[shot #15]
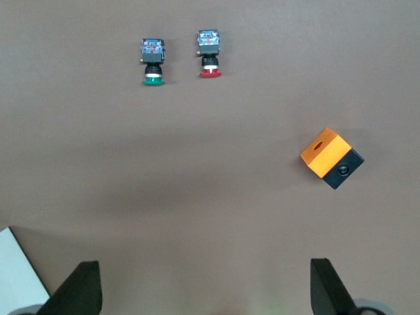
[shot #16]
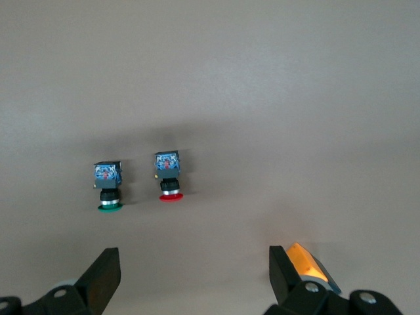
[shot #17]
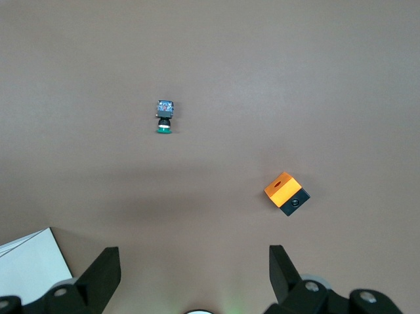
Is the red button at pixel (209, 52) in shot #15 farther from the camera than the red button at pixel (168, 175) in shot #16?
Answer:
yes
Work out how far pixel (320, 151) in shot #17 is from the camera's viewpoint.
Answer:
around 65.1cm
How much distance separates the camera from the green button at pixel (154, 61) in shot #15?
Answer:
around 62.0cm
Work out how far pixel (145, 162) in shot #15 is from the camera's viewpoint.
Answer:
around 69.3cm
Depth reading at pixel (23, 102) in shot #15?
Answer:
around 68.1cm
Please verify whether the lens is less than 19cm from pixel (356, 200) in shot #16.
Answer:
no
